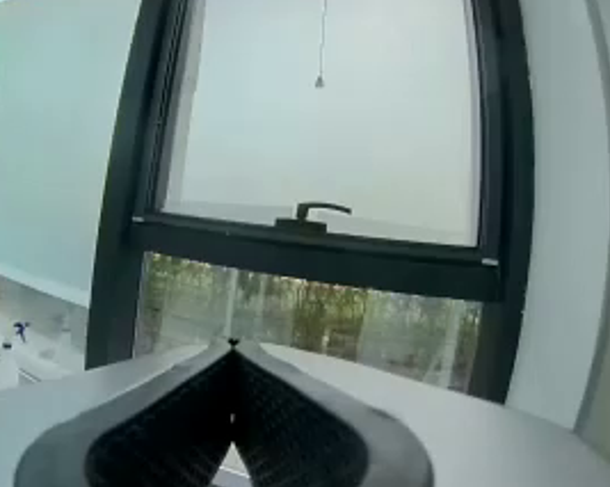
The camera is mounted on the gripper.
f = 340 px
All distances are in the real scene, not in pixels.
### Distance, the spot at (293, 120) to the spot at (533, 300)? Roughly is fine.
Taking depth into account, the spot at (293, 120) and the spot at (533, 300) are 665 millimetres apart.

### Does the spot at (293, 120) fall at a range of less than 1600 millimetres from the camera?
Yep.

### How far does the spot at (69, 28) lie from the point of view of this shot? Roughly is fine.
From where the picture was taken, the spot at (69, 28) is about 910 millimetres away.

